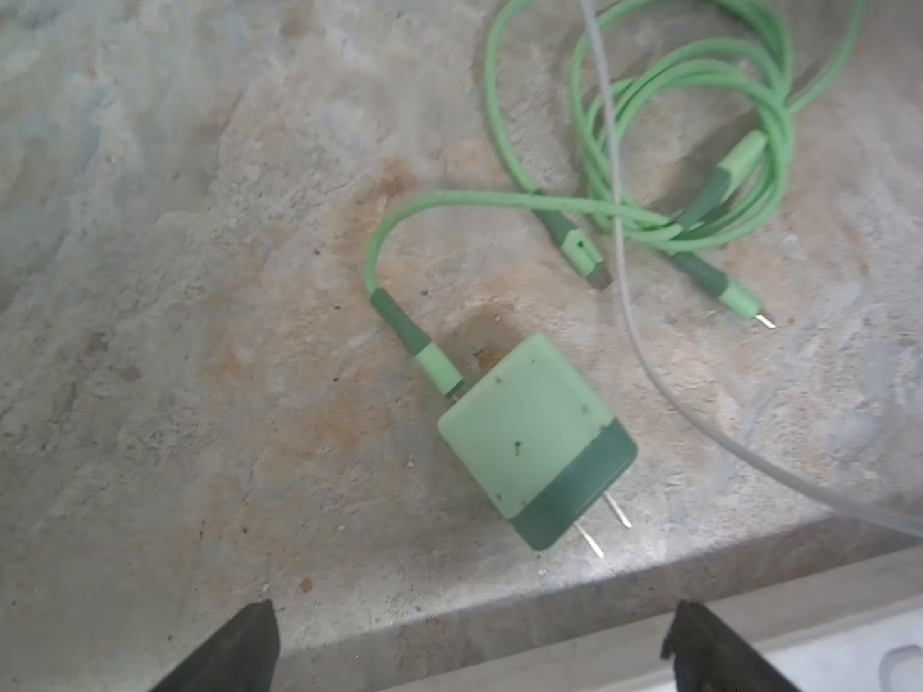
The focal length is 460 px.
Which half of the photo, left or right, would you crop off to get rid of the power strip?
right
Is it wrong to say the green plug isn't to the left of the power strip?
yes
